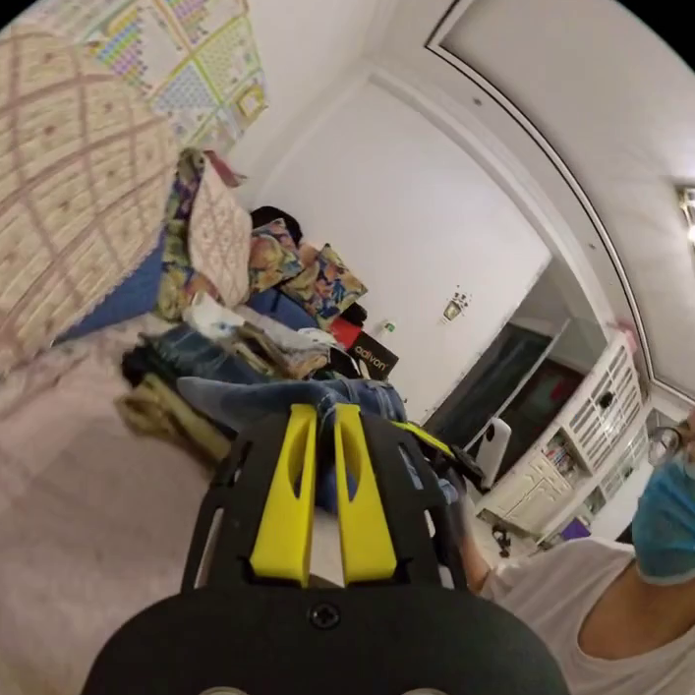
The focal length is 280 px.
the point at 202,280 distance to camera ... 1.34 m
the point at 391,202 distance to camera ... 2.87 m
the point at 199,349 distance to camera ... 0.85 m
